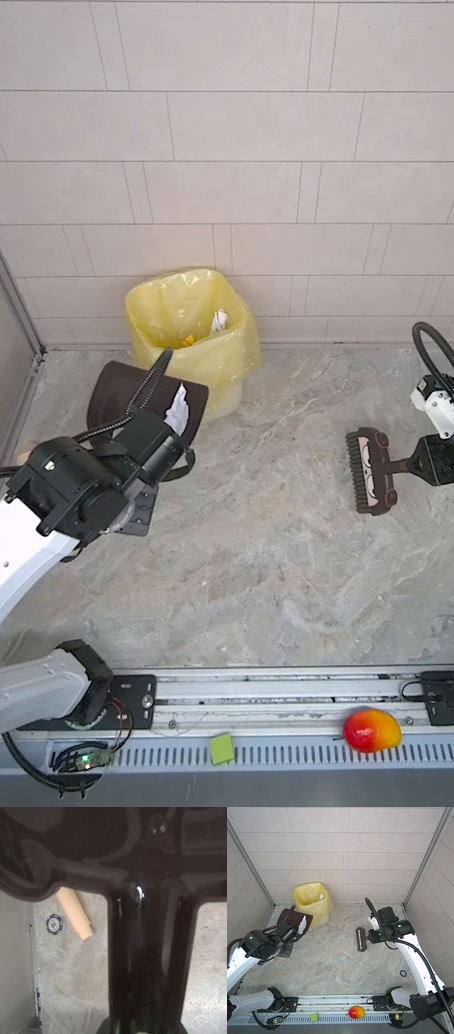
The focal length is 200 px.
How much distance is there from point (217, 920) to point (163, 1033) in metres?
0.29

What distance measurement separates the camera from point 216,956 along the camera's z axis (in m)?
0.31

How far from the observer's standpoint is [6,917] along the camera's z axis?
18.64 inches

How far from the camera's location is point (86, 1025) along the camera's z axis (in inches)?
16.01

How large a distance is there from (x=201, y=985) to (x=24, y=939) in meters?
0.41

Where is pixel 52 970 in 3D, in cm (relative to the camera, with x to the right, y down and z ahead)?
(-12.5, 9.8, 43.8)

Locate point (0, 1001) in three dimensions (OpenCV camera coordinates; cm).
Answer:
(-23.1, 15.6, 44.9)

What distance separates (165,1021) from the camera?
0.219ft

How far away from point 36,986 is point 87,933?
0.23m

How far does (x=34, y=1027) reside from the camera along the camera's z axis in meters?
0.49

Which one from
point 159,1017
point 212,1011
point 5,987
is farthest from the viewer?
point 5,987

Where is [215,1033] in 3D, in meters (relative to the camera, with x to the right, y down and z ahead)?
(0.170, 0.175, 0.308)

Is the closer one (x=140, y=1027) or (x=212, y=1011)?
(x=140, y=1027)

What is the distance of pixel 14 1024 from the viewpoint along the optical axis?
472mm

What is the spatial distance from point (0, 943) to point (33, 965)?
3.66 inches

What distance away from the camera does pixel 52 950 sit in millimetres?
438

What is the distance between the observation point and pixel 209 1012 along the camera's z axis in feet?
1.02

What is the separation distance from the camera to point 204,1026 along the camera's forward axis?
1.036ft

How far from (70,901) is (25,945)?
0.20 m

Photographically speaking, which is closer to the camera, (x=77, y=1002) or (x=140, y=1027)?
(x=140, y=1027)

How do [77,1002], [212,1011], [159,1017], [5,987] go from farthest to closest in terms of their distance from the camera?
[5,987] → [77,1002] → [212,1011] → [159,1017]

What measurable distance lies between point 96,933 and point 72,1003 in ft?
0.47
